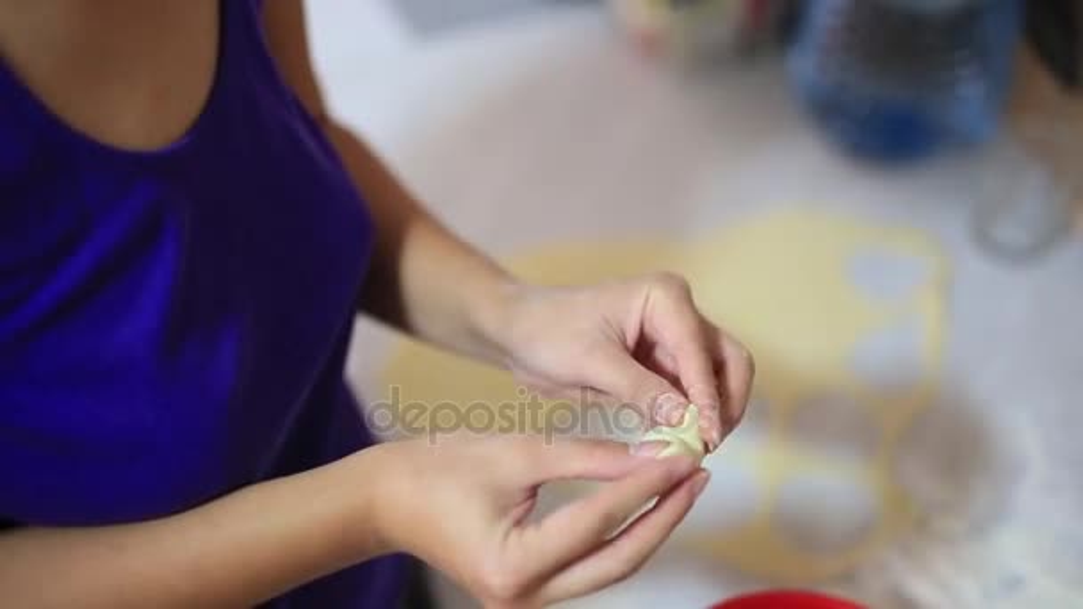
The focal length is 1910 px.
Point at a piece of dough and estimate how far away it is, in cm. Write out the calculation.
Pixel: (681, 437)
Edges: (642, 440), (699, 431)
Size in the image = √((699 − 642)² + (440 − 431)²) = 58 px
Physical size ≈ 2.7 cm
Depth = focal length × physical size ÷ size in the image = 1910 × 2.7 ÷ 58 = 88.9 cm
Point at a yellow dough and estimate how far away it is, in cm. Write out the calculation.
Pixel: (795, 371)
Edges: (405, 344), (934, 392)
Size in the image = √((934 − 405)² + (392 − 344)²) = 531 px
Physical size ≈ 38.4 cm
Depth = focal length × physical size ÷ size in the image = 1910 × 38.4 ÷ 531 = 138.1 cm
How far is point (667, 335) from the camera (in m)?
0.961
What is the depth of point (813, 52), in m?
1.509
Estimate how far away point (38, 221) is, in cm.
86.2
